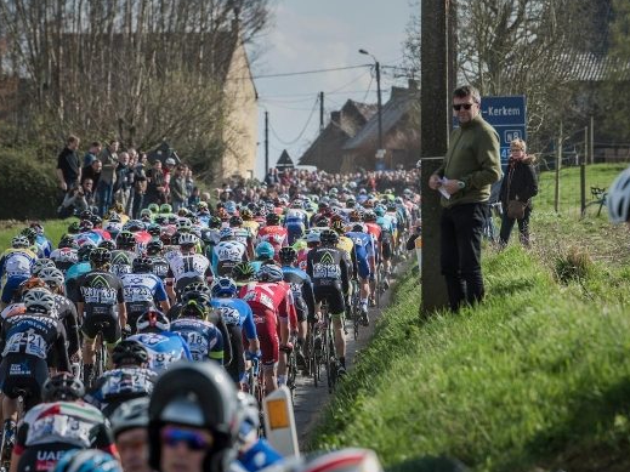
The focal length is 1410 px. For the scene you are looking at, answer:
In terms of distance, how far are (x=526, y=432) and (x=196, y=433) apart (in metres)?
3.28

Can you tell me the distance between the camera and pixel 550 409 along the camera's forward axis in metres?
8.02

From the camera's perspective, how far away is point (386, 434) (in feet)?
29.3

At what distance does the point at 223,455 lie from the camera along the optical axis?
5.09 metres

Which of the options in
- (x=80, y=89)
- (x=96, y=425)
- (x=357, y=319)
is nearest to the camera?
(x=96, y=425)

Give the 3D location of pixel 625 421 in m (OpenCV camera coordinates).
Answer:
(1.66, 0.99, 7.53)

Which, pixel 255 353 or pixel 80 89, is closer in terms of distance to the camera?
pixel 255 353

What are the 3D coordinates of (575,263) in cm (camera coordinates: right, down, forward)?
(313, 33, 1692)

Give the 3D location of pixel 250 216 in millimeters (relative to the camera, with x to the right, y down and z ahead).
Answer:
(-1242, -375, 27298)

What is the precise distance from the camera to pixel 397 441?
8.70 m

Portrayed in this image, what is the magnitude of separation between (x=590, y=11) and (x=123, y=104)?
1695 centimetres

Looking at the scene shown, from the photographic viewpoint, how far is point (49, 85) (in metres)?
51.0

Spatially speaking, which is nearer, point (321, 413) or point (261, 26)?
point (321, 413)

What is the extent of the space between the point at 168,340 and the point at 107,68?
4220 centimetres

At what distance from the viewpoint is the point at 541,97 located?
34.9 m

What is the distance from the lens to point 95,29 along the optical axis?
5342 cm

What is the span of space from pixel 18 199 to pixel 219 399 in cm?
3509

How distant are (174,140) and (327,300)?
33.7 metres

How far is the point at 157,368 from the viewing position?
1121cm

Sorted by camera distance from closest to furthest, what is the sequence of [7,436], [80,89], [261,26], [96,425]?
[96,425]
[7,436]
[80,89]
[261,26]

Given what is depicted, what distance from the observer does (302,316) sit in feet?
59.5

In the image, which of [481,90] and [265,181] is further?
[265,181]

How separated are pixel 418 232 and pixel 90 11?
2616cm
